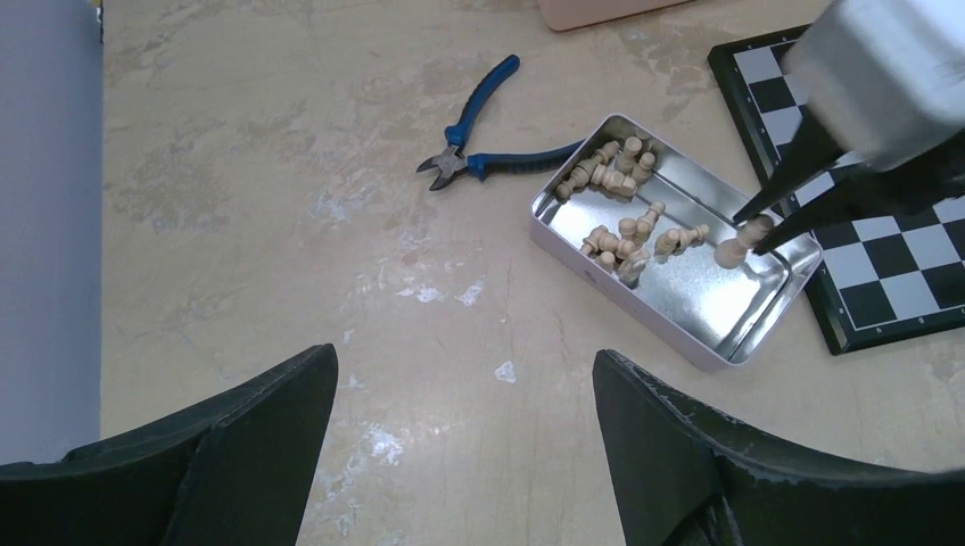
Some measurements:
Input: farther from the fingertips — the metal tin located at [711, 307] or the board located at [885, 287]?
Output: The board
Input: The gripper won't move. Which way, right or left in this image, does the blue tool handle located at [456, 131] have to travel to get in line with it?
Output: Right
Input: Would a 10 cm advance along the gripper axis leave the fingertips short of the level of the blue tool handle?
Output: Yes
Input: If the robot picked up the metal tin located at [711, 307] and carried it over to the blue tool handle, would it move up or down in the image?
Output: Up
